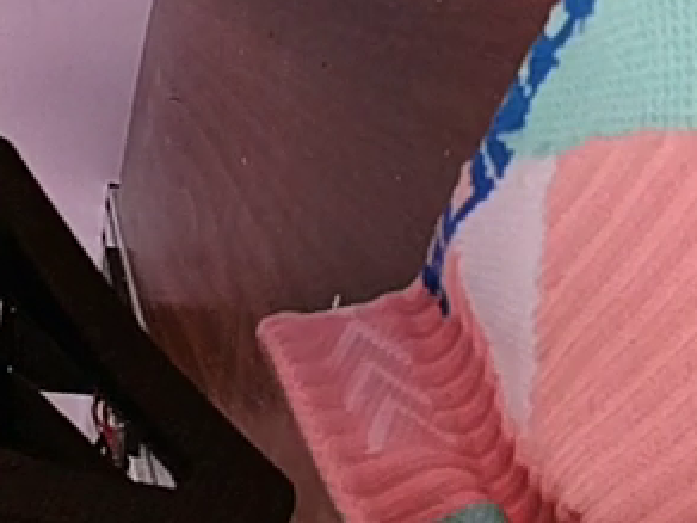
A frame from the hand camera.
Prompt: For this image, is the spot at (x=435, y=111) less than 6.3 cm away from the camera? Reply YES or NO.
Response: NO.

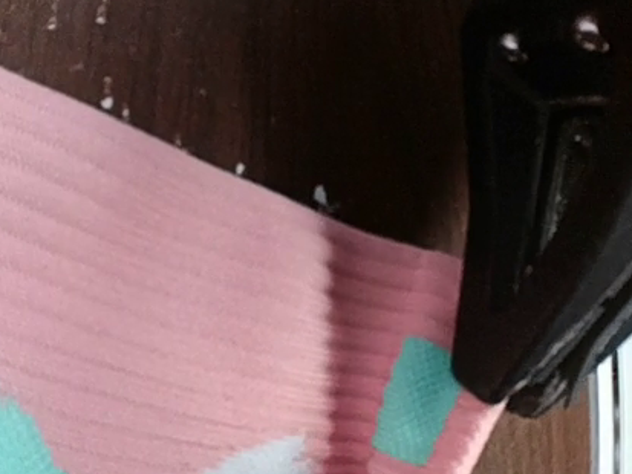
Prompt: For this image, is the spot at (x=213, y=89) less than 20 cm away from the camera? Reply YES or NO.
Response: YES.

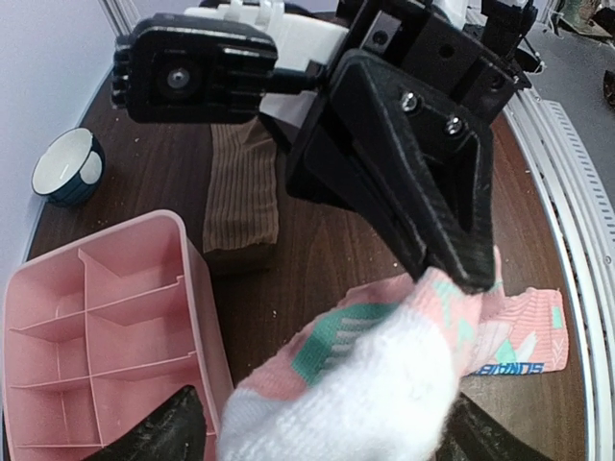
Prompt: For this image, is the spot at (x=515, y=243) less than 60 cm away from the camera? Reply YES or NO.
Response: YES.

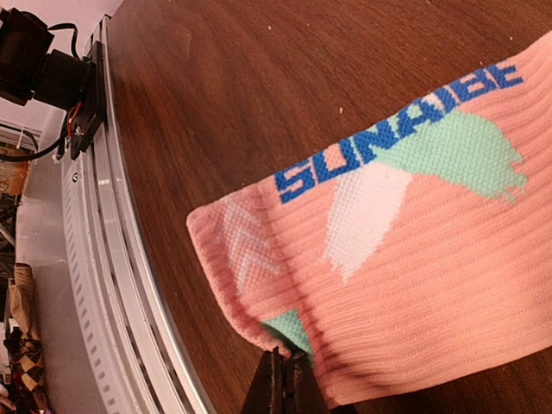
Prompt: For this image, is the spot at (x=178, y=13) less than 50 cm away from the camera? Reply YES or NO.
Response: YES.

